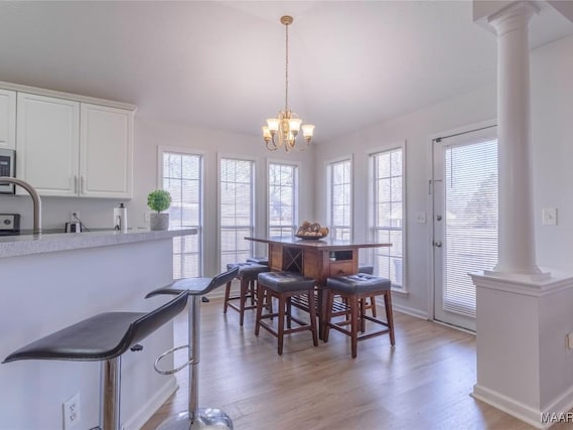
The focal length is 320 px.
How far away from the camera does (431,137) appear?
3643 millimetres

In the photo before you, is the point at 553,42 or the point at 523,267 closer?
the point at 523,267

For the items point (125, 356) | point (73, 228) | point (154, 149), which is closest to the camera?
point (125, 356)

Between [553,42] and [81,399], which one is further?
[553,42]

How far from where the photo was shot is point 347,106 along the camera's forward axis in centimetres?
413

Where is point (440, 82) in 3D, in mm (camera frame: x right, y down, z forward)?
(1575, -1359, 3291)

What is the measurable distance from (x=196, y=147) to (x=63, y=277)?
11.1 ft

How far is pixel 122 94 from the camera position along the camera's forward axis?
3512 millimetres

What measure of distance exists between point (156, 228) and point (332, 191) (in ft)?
11.6

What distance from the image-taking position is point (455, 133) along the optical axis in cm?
340

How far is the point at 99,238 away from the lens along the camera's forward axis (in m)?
1.41

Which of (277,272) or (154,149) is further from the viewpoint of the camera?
(154,149)

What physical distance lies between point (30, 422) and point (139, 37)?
120 inches

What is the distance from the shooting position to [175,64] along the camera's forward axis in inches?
132

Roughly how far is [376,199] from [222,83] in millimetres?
2491

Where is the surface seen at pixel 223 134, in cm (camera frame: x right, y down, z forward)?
(-92, -117, 463)

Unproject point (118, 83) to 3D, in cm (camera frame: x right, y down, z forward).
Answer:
(-178, -140, 337)

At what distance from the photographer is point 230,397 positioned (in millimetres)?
2082

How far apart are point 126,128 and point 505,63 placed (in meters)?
3.51

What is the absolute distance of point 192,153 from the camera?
4431 mm

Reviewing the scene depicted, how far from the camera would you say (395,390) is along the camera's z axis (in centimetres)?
217

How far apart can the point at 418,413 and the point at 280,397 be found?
844 millimetres

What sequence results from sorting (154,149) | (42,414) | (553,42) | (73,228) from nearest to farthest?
(42,414) → (553,42) → (73,228) → (154,149)
